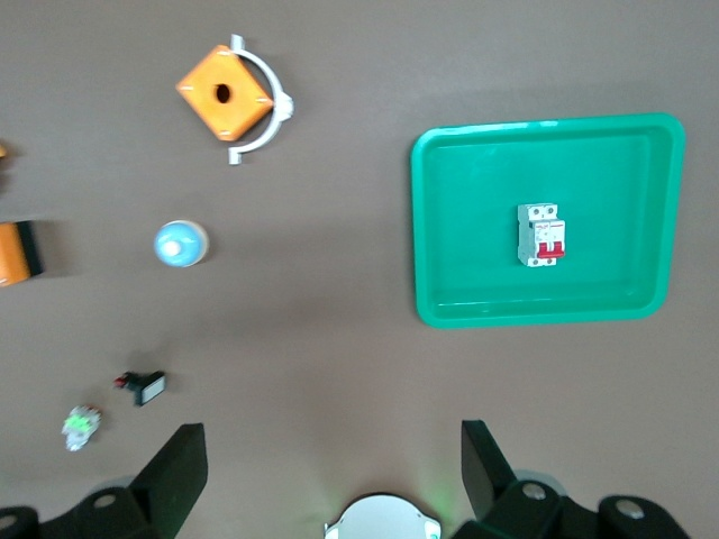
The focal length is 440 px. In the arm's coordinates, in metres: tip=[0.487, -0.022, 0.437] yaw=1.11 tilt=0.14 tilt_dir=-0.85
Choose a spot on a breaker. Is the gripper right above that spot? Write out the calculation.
Breaker: at (540, 247)
Where the gripper would land: (367, 237)
Gap right in the image ≈ 0.211 m
Gap up in the image ≈ -0.004 m
Image right, in the arm's axes = (cos(yaw), sin(yaw)) = (cos(1.11), sin(1.11)) = (0.445, 0.896)
Image up, in the arm's axes = (-sin(yaw), cos(yaw)) = (-0.896, 0.445)
Move = gap right × image right + gap up × image up = 0.211 × (0.445, 0.896) + (-0.004) × (-0.896, 0.445) = (0.097, 0.187) m
Target = tip + move = (0.487, -0.022) + (0.097, 0.187) = (0.584, 0.165) m
Length of the move = √(0.097² + 0.187²) = 0.211 m
Lined up (within 0.02 m)? 0.211 ≥ 0.02, so no
